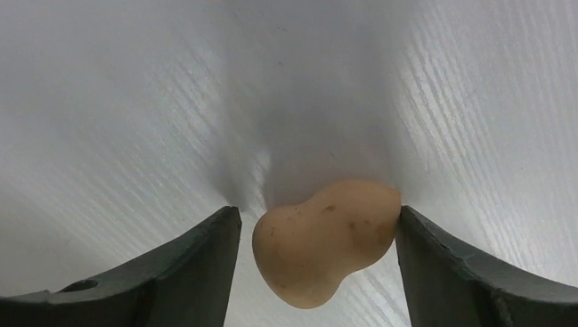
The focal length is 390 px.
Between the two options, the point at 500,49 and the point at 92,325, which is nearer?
the point at 92,325

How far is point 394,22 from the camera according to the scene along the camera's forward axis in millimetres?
120

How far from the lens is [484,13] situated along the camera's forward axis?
0.383ft

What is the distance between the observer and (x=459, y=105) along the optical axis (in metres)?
0.13

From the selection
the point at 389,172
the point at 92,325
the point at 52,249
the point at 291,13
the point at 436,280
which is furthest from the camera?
the point at 52,249

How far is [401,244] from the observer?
0.448 feet

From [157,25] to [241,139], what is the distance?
0.152 ft

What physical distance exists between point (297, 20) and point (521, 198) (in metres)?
0.11

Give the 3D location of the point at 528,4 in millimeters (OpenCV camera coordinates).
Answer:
(75, -50, 115)

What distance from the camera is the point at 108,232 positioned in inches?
6.65

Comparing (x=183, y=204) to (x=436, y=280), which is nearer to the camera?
(x=436, y=280)

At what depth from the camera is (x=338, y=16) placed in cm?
12.1

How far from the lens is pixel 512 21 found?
0.385 ft

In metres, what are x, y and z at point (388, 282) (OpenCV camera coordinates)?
(0.047, 0.056, 0.175)

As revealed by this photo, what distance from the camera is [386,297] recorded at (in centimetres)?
18.0

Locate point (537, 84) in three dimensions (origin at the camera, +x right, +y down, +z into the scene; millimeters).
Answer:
(86, -27, 126)

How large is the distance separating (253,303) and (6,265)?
0.11 meters

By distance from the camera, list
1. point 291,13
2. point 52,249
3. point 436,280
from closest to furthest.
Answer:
point 436,280 → point 291,13 → point 52,249

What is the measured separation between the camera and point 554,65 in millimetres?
123

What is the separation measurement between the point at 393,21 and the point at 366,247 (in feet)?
0.25

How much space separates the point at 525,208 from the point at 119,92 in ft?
0.53

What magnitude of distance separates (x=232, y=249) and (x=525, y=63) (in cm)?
11.9
